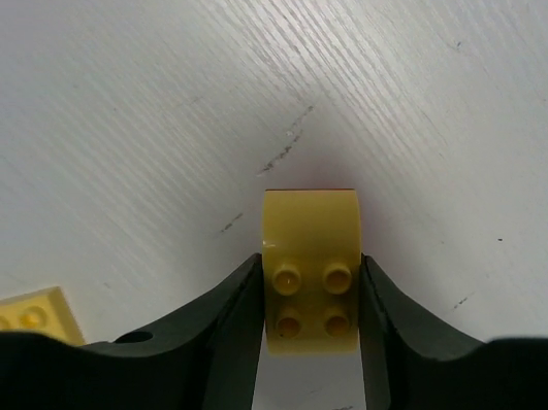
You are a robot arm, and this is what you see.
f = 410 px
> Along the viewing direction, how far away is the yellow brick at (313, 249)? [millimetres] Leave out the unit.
128
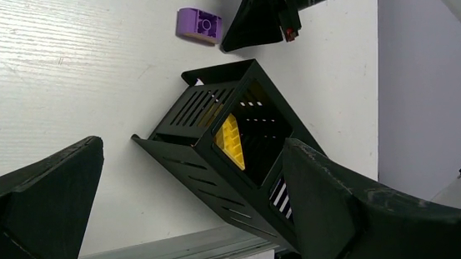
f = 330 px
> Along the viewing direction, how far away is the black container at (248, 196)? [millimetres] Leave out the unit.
306
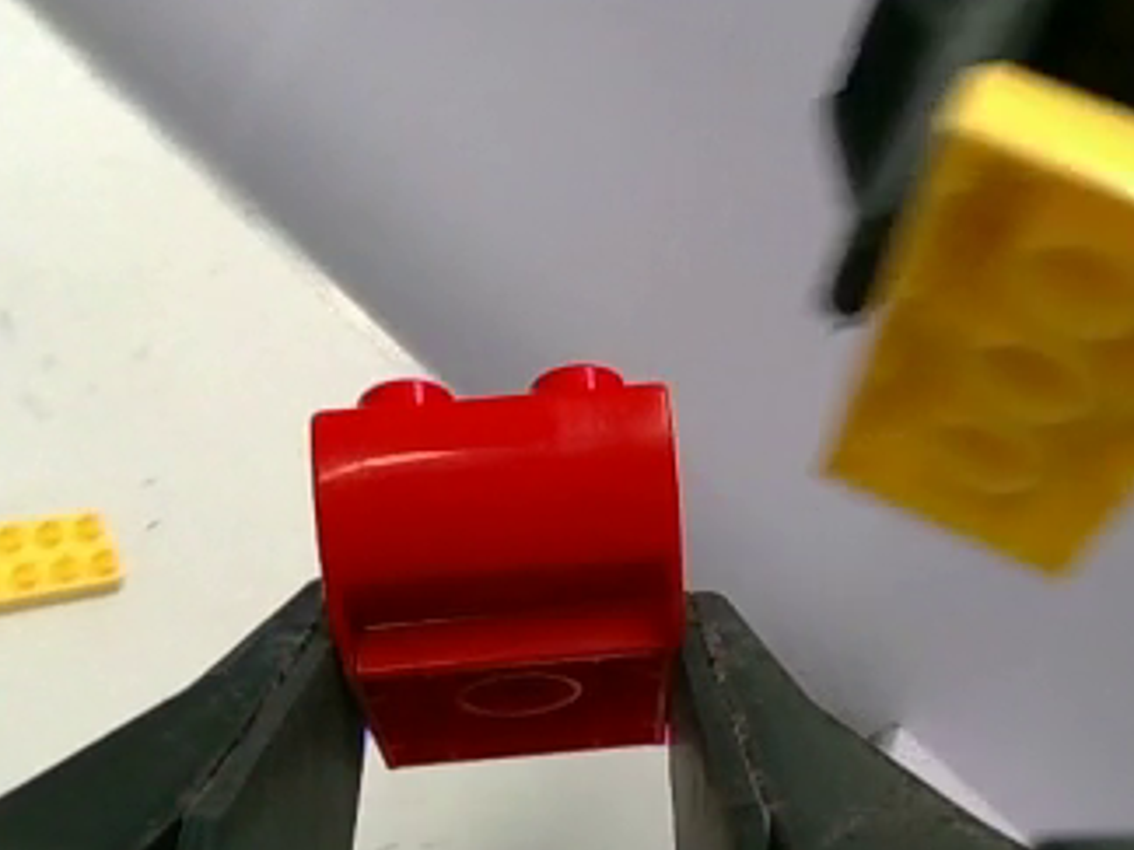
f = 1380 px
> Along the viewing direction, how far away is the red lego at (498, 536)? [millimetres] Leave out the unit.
121
